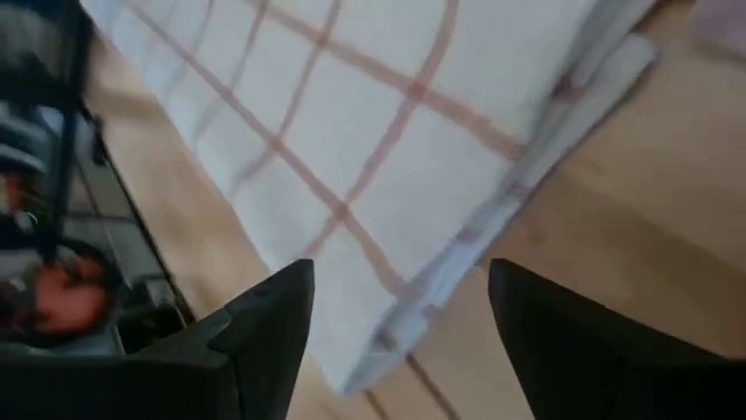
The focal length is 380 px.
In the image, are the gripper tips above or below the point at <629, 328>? above
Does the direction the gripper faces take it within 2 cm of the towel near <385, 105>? no
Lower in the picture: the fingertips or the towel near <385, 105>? the fingertips
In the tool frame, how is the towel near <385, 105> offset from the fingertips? left: 0.5 cm, up: 4.0 cm, forward: 7.4 cm
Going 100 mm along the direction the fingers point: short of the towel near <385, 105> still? no
